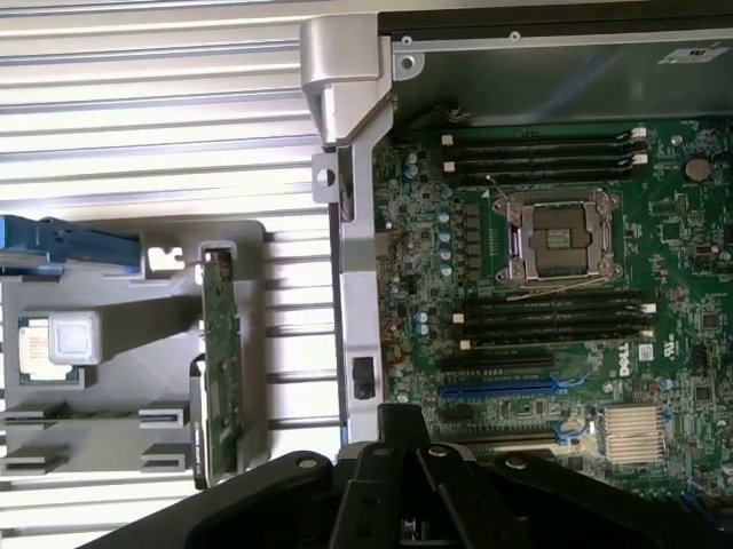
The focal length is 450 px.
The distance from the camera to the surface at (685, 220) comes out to 36 centimeters.
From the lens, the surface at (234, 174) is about 38 centimeters away.
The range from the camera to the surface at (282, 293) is 38 centimeters.
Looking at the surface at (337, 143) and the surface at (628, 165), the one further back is the surface at (628, 165).
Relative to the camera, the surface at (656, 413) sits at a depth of 35 centimeters.
